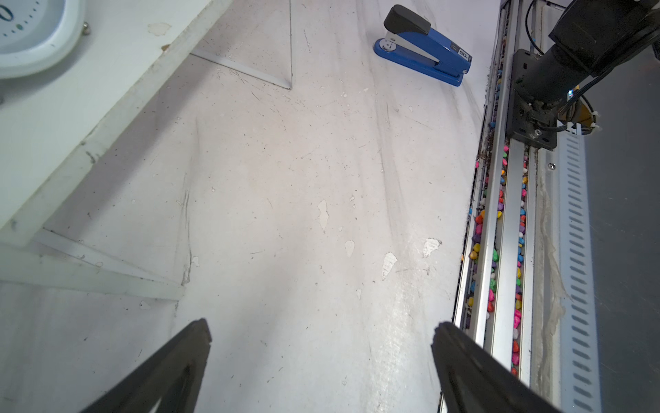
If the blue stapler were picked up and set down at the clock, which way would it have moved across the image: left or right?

left

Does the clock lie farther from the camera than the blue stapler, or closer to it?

closer

